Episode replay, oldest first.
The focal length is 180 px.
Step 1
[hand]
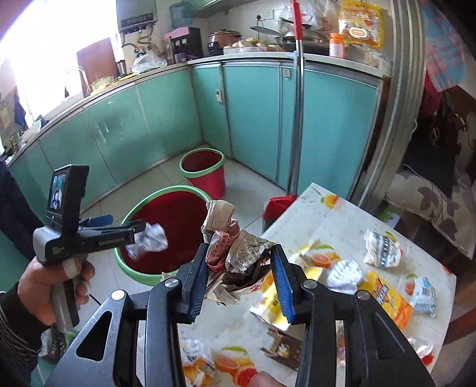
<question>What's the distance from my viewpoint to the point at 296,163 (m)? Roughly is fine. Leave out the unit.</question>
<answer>0.65</answer>
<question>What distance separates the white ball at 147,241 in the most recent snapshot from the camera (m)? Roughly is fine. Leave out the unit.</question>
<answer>0.30</answer>
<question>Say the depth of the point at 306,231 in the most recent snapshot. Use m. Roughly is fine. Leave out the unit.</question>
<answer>0.36</answer>
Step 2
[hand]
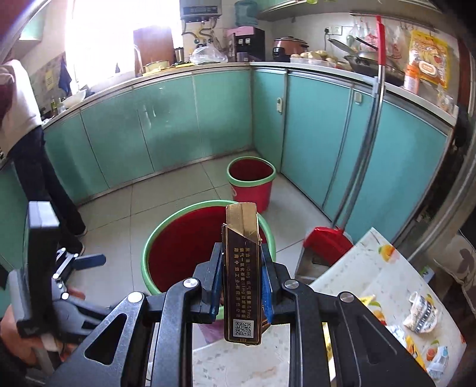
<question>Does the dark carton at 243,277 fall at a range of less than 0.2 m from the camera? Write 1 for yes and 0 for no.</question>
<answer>1</answer>
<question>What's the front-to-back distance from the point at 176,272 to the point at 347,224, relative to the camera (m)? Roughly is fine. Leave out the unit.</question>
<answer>0.37</answer>
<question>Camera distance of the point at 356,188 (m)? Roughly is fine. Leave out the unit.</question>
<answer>0.52</answer>
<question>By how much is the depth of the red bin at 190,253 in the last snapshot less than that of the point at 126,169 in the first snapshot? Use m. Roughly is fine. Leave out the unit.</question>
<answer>0.78</answer>
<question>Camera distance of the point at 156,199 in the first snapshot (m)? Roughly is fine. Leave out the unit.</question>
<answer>0.44</answer>
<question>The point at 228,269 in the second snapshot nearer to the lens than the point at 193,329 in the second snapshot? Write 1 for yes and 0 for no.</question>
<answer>1</answer>
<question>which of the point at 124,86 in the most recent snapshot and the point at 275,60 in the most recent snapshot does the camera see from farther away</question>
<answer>point at 275,60 in the most recent snapshot</answer>
